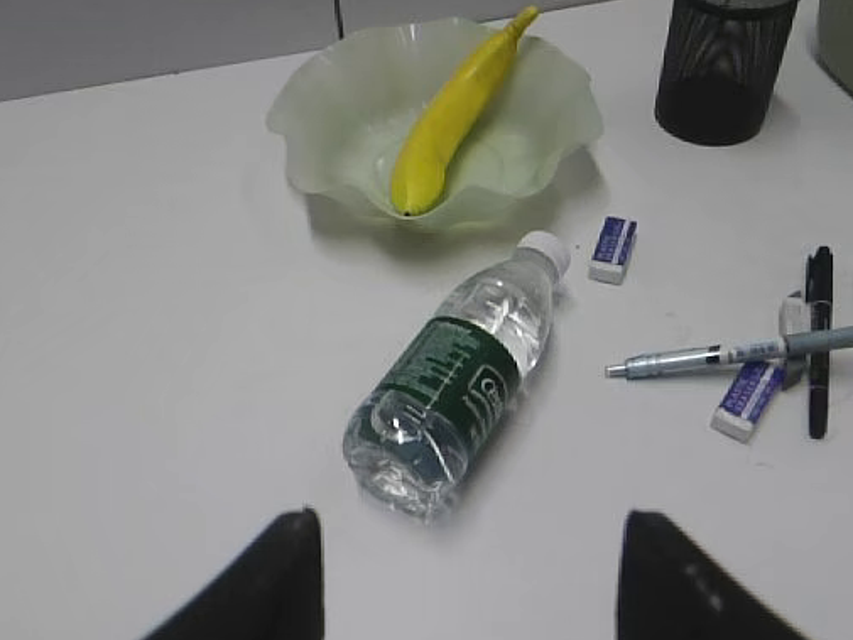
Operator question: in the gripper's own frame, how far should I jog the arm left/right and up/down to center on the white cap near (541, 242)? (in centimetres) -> right 4.5 cm / down 3.5 cm
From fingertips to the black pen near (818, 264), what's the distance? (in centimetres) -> 43.8 cm
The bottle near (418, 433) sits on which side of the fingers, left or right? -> left
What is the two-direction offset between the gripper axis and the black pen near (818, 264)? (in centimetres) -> right 21.2 cm / down 5.9 cm
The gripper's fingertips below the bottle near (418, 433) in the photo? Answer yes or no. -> yes
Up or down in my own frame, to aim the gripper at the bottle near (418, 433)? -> down
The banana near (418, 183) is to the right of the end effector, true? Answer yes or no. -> no
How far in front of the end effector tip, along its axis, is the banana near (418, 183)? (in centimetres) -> 41.4 cm
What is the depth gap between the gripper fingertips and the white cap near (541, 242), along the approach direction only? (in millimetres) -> 335 mm
